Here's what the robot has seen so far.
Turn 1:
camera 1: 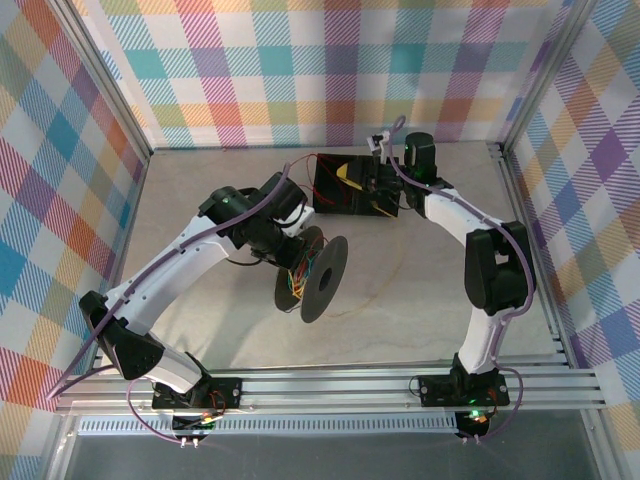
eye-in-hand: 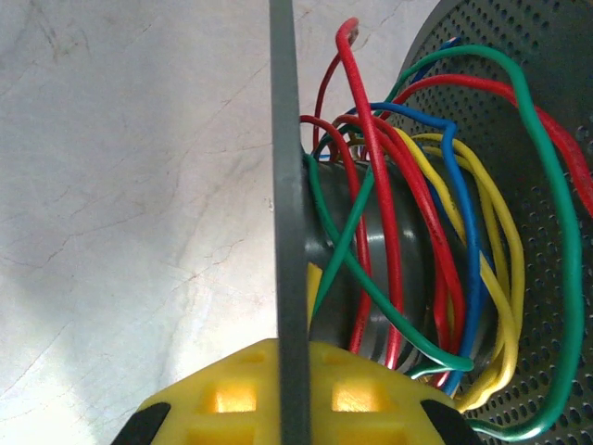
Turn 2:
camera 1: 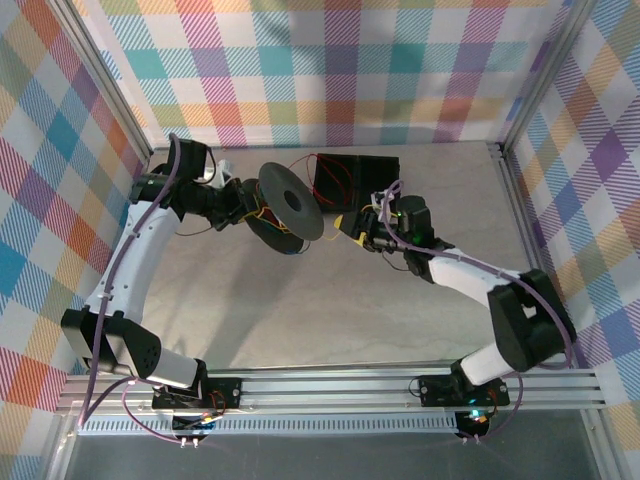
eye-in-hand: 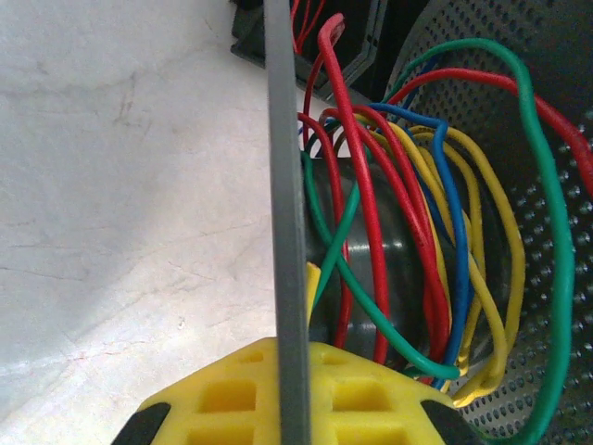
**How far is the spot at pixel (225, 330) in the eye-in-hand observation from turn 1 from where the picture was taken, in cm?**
about 32.2 cm

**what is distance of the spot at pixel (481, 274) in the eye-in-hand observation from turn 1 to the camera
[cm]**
about 9.9 cm

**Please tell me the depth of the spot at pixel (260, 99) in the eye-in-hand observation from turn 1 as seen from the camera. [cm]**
about 29.7 cm

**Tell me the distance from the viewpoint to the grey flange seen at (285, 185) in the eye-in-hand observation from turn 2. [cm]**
about 5.4 cm

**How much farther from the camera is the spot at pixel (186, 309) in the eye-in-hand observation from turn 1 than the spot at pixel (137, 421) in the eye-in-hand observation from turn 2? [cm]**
25.4 cm

